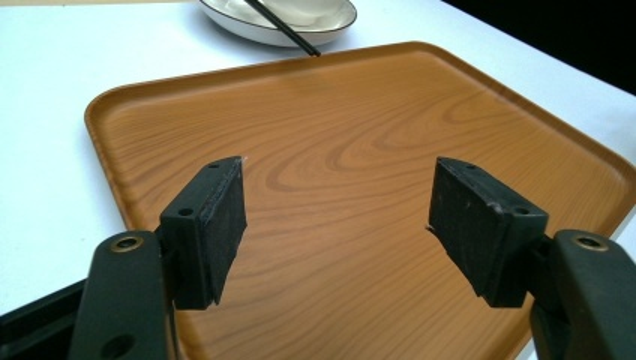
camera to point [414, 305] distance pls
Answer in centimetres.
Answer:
About 16.7 cm.
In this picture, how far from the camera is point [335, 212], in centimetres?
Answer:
About 19.9 cm.
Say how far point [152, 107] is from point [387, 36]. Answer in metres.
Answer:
About 0.312 m.
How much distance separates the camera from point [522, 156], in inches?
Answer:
About 11.2 in.
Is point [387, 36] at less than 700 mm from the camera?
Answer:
Yes.
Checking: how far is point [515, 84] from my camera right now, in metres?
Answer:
About 0.396 m.
